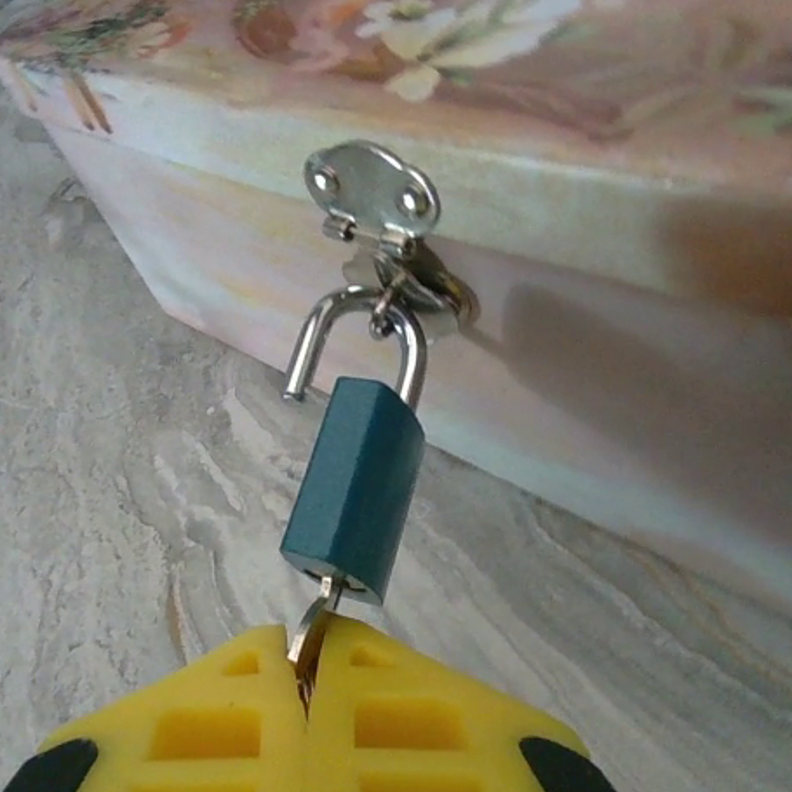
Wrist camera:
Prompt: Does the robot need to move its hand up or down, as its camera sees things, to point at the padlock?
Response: Nudge it up.

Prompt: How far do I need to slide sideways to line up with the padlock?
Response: It's 0.4 cm right.

